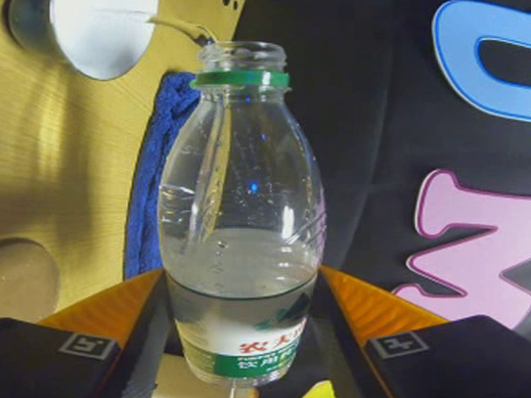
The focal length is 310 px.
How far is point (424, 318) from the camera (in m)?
0.081
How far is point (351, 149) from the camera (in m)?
0.496
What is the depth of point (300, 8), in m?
0.547
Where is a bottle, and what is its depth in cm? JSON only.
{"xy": [241, 197], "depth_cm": 10.1}
